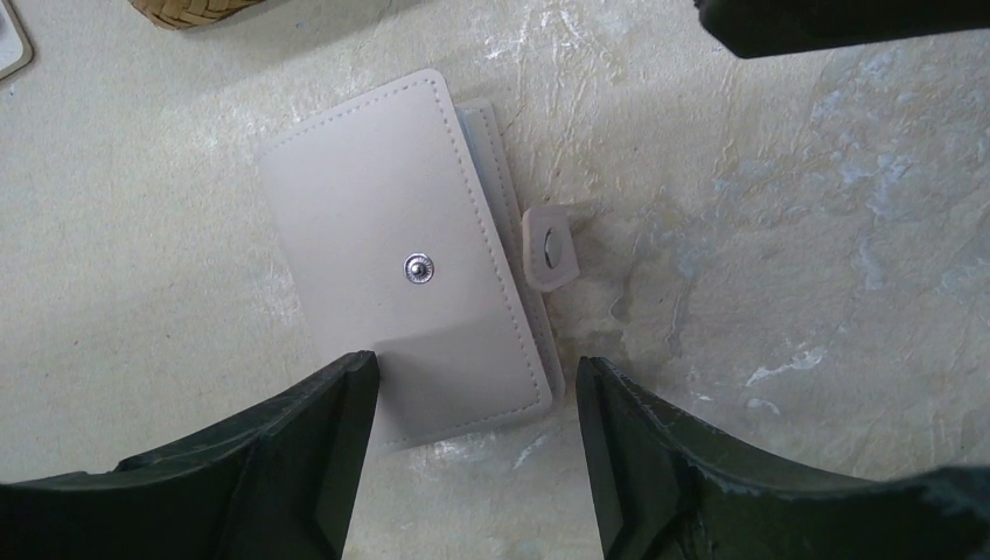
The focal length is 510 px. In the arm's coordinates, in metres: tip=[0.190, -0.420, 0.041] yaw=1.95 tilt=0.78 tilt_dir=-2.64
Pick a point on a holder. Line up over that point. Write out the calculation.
Holder: pixel (403, 251)
Spot straight below the gripper: (476, 365)
Error right in the image ≈ -0.021 m
Error up in the image ≈ 0.033 m
Image right, in the arm's axes = (cos(yaw), sin(yaw)) = (cos(1.95), sin(1.95)) = (-0.370, 0.929)
Image up, in the arm's axes = (-sin(yaw), cos(yaw)) = (-0.929, -0.370)
Move = error right * image right + error up * image up = -0.021 * (-0.370, 0.929) + 0.033 * (-0.929, -0.370) = (-0.023, -0.032) m
Target = tip + move = (0.190, -0.420) + (-0.023, -0.032) = (0.167, -0.452) m
Distance to move = sqrt((-0.023)^2 + (-0.032)^2) = 0.039 m
Lined up already (within 0.02 m)? 0.039 >= 0.02, so no
